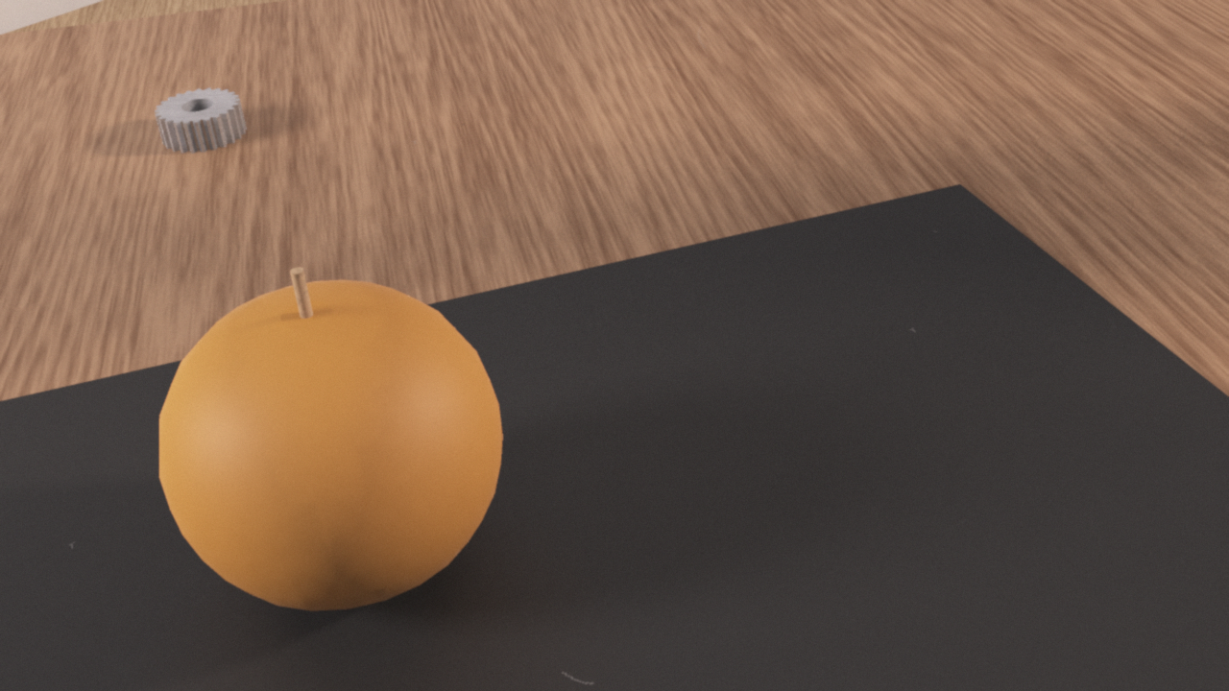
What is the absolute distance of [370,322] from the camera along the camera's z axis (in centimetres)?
25.0

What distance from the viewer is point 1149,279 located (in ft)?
1.197

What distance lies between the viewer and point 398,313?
0.256 metres

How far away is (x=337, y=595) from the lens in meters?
0.249

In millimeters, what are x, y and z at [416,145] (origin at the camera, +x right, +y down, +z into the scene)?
(-71, -71, 457)

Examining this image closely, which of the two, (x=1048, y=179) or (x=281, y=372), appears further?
(x=1048, y=179)

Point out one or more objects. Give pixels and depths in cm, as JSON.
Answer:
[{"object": "gear", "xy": [201, 120], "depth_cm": 45.5}]

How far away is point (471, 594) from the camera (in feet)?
0.904

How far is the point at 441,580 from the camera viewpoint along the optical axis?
0.279 metres

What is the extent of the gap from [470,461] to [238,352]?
4.9 cm

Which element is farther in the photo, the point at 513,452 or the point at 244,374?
the point at 513,452

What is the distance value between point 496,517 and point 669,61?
26.6 cm

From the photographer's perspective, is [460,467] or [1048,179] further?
[1048,179]

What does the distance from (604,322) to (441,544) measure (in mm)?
119

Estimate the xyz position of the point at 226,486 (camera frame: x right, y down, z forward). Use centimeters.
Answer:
(-7.2, 2.6, 23.7)

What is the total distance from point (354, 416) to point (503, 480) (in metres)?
0.074

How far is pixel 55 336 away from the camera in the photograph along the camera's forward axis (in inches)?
14.44

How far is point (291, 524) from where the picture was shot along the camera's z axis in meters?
0.237
